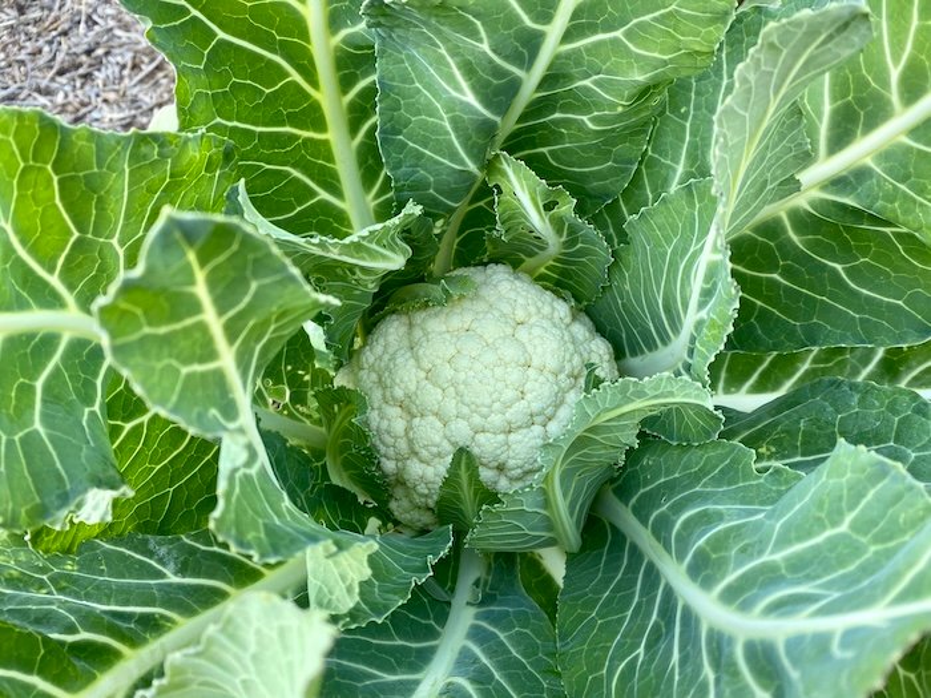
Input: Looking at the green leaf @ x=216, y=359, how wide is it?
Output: 0.097 m.
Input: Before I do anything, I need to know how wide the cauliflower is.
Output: 0.143 m.
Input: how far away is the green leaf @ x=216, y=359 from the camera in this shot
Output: 0.721 m.
